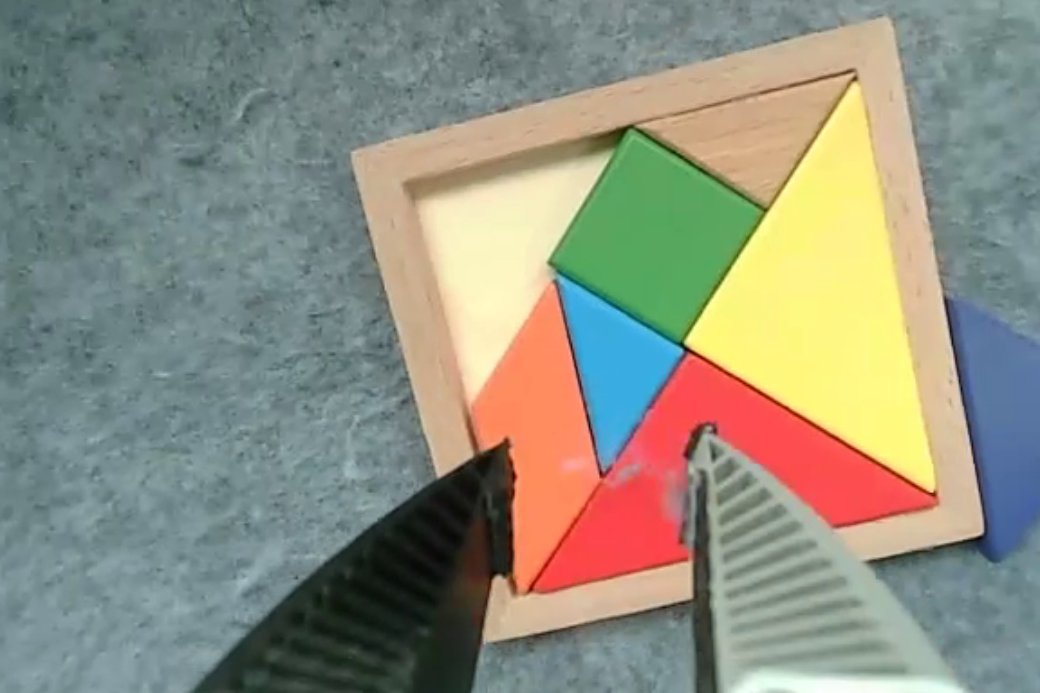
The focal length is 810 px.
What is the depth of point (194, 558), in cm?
20.3
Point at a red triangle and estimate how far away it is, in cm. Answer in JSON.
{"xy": [777, 457], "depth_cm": 18.5}
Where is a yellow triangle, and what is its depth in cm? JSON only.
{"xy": [818, 304], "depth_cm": 18.0}
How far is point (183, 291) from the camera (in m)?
0.194
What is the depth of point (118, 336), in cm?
19.6
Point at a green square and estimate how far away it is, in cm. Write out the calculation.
Position in the image: (658, 231)
Opposite edges: (614, 305), (697, 168)
Apparent size = √((697 − 614)² + (305 − 168)²) = 160 px
Actual size ≈ 3.5 cm
Distance = focal length × actual size ÷ apparent size = 810 × 3.5 ÷ 160 = 17.7 cm
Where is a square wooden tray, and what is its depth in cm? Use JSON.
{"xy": [611, 116], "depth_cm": 17.7}
